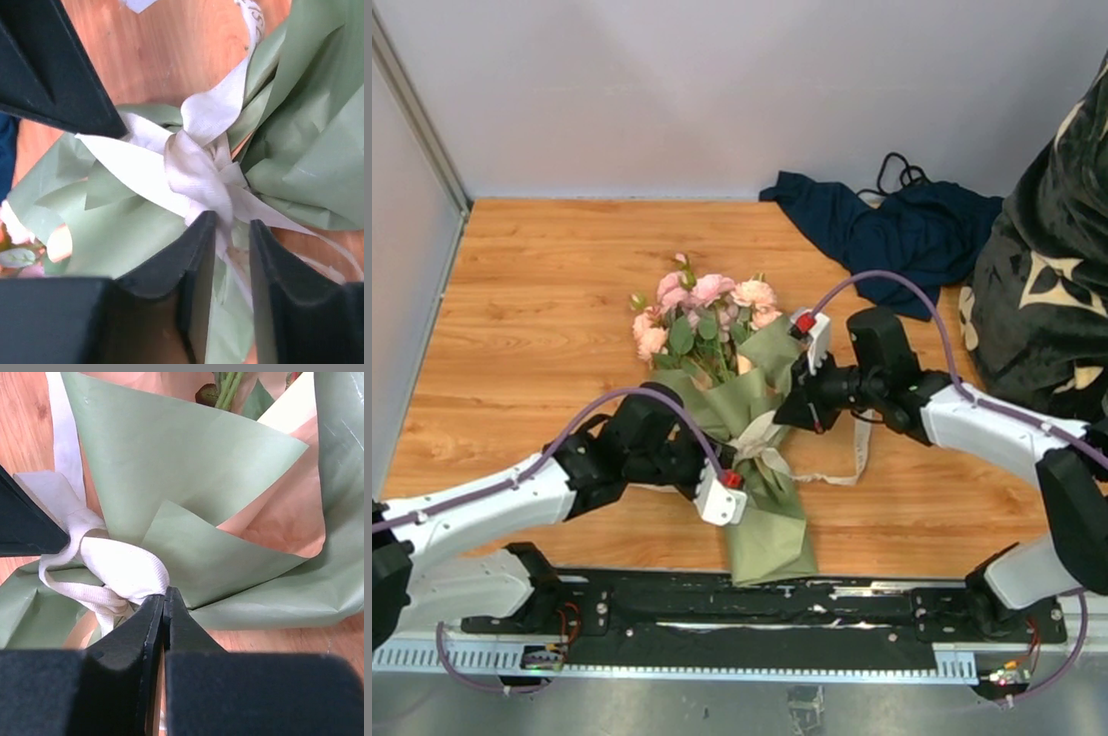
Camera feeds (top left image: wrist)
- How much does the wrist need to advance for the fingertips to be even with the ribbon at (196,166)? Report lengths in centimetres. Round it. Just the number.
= 2
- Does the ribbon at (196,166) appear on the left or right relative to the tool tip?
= left
